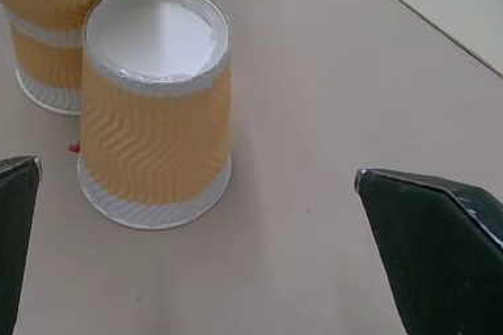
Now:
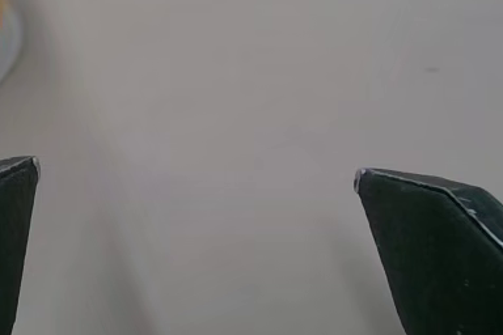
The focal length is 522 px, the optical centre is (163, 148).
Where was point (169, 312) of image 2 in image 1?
out of view
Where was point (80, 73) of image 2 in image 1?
[272, 224]
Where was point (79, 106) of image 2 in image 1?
[265, 256]
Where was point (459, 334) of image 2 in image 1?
on the gripper
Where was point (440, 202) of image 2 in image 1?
on the gripper
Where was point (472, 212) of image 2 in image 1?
on the gripper
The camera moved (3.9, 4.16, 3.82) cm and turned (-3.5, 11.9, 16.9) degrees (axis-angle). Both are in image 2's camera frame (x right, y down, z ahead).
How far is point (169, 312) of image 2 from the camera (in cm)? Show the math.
Same point in image 1: out of view, so can't triangulate
Estimated depth ≈ 15.6 cm
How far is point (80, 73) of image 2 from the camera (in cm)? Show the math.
Same point in image 1: (272, 224)
Lens distortion: small
Without the rotation = (272, 224) rotated by (3.5, -11.9, -16.9) degrees = (175, 172)
Parallax in y = 172 − 73 = 99 px
Pixels from centre = 172 − 148 = 24 px
Depth = (focal length × move down − pixels from centre × move ahead) / parallax = (522 × 4.16 − 24 × 3.82) / 99 = (2171.52 − 91.68) / 99 = 2079.84 / 99 = 21.0 cm
